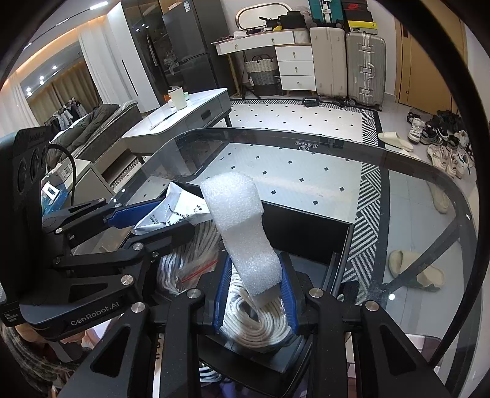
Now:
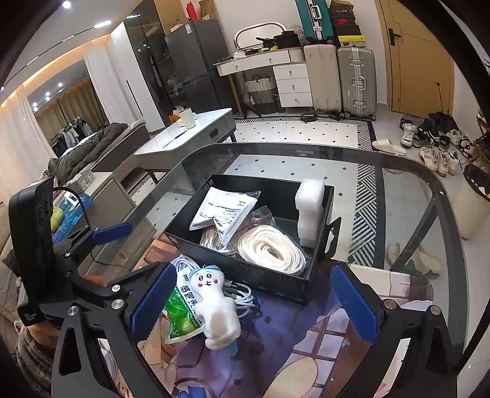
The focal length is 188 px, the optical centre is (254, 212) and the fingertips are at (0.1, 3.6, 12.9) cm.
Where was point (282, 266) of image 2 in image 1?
[261, 333]
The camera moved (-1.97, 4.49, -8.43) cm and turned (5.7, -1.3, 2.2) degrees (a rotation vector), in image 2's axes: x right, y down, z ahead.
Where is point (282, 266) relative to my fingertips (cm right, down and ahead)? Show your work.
In image 1: (261, 333)
Lens distortion: too large to triangulate
Depth: about 19.7 cm
Right of the camera: about 3.1 cm
Down from the camera: about 5.8 cm
Offset = (right, down, depth) - fingertips = (3.1, 5.8, 19.7) - (0.1, 3.6, 12.9) = (3.0, 2.2, 6.8) cm
Between the fingers? no
